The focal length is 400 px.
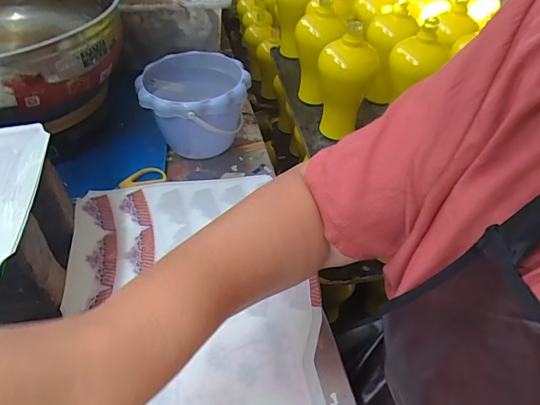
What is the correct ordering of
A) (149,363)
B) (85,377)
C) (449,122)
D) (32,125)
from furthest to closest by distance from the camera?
(32,125) > (449,122) > (149,363) > (85,377)

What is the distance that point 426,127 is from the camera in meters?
0.250

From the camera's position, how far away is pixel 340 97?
705 mm

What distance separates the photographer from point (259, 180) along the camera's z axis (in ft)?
1.902

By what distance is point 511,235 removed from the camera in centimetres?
21.3

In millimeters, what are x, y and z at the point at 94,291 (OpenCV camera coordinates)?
(-195, 98, 443)

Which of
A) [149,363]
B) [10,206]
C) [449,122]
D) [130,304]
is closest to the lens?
[149,363]

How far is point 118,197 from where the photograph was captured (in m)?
0.539

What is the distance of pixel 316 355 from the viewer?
402 millimetres

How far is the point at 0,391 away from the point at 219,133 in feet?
1.443

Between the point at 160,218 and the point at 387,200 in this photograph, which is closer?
the point at 387,200

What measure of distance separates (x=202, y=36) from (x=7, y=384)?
0.716 m

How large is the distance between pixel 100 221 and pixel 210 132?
186mm

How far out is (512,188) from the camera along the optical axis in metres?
0.214

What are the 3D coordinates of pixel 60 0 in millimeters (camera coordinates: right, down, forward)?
(-338, -325, 644)

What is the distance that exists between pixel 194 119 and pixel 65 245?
8.50 inches

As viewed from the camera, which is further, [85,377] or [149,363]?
[149,363]

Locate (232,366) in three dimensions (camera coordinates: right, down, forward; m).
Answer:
(-0.036, 0.160, 0.391)

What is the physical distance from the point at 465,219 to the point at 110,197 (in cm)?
44.8

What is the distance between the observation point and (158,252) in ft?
1.599

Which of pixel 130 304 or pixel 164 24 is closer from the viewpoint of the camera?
pixel 130 304

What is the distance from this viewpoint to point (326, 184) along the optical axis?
306mm

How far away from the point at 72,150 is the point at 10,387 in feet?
1.599
